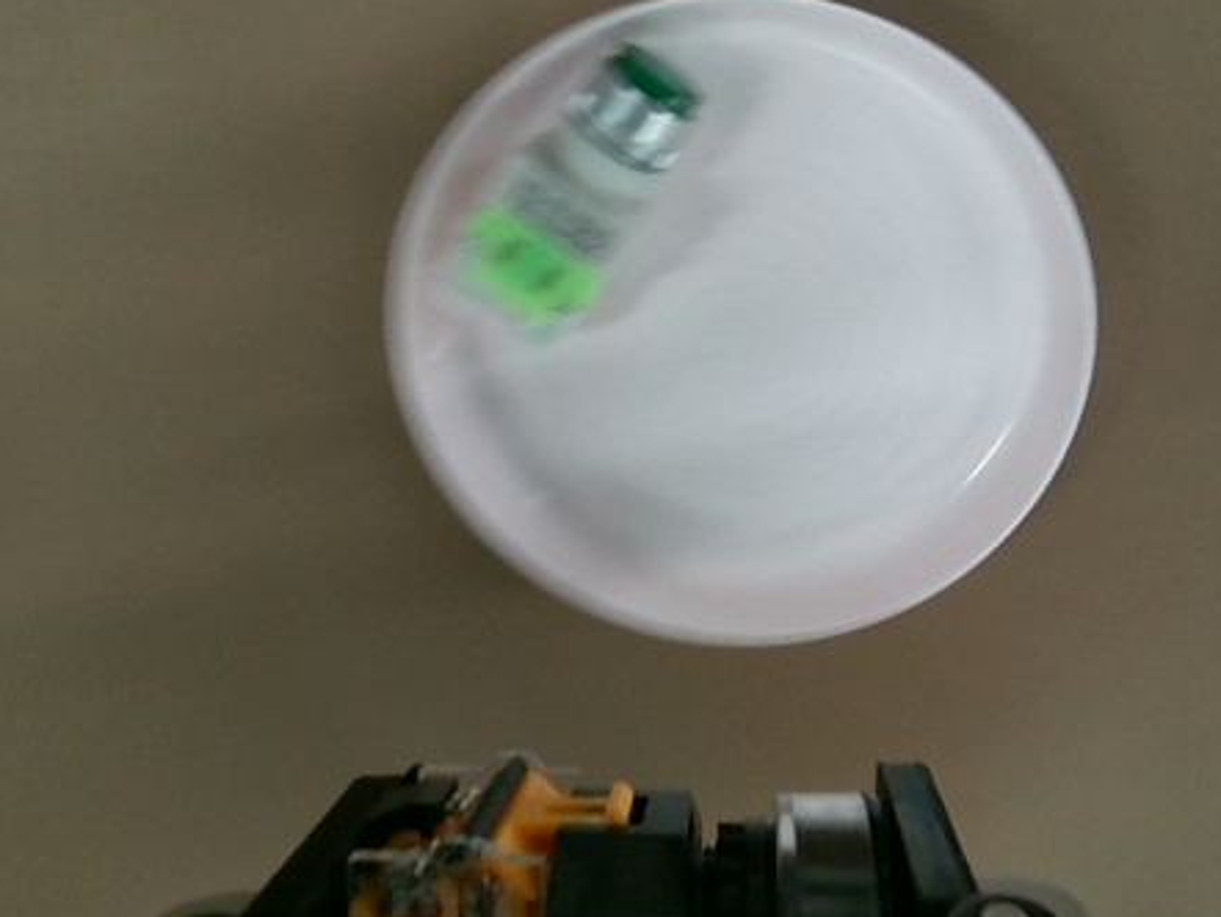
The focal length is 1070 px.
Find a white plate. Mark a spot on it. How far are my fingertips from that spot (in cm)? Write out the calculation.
Where the fingertips would meet: at (637, 807), depth ≈ 16.4 cm
White plate: at (821, 388), depth ≈ 30.2 cm
Forward = object depth − fingertip depth = 30.2 − 16.4 = 13.8 cm
Right of the fingertips ≈ 4.3 cm
Down from the fingertips ≈ -6.8 cm
Distance = √(forward² + right² + down²) = √(13.8² + 4.3² + (-6.8)²) = 16.0 cm
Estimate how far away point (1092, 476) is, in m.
0.31
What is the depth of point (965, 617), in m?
0.34
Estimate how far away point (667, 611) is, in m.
0.33
